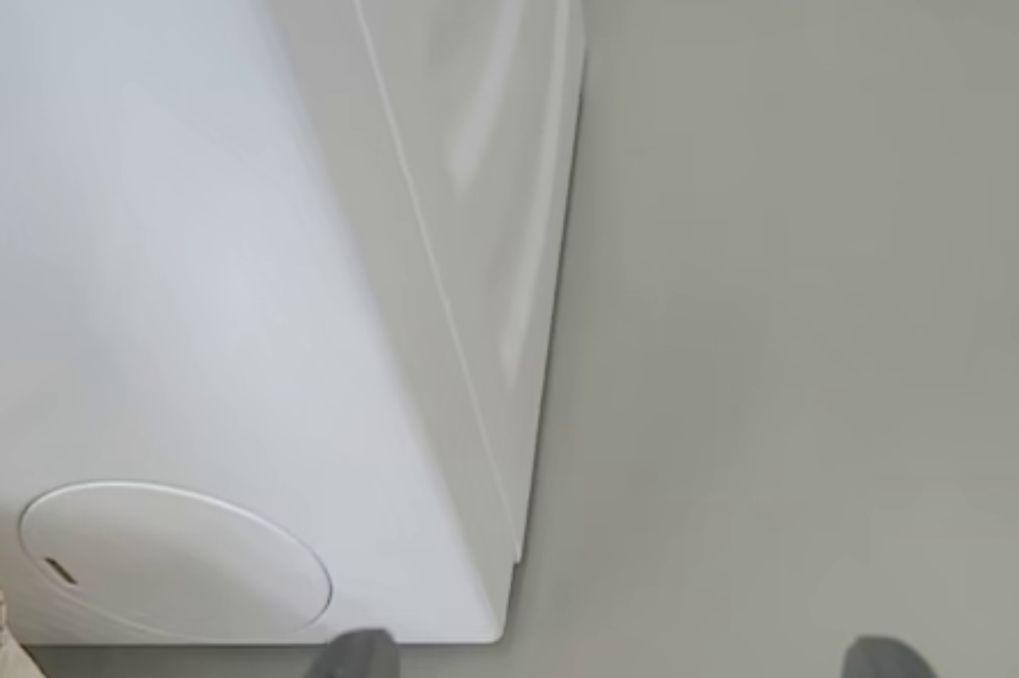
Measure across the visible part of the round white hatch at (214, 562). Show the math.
True span ≈ 10.5 cm
Opposite edges: (28, 562), (321, 562)
Span in pixels = 321 − 28 = 293 px
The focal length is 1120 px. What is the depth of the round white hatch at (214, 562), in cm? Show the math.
Distance from the camera = focal length × true span ÷ span in pixels = 1120 × 10.5 ÷ 293 = 40.1 cm
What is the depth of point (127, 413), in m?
0.32
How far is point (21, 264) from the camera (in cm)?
27.0
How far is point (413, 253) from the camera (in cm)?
30.2
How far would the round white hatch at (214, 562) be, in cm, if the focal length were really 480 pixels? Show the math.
Distance from the camera = focal length × true span ÷ span in pixels = 480 × 10.5 ÷ 293 = 17.2 cm
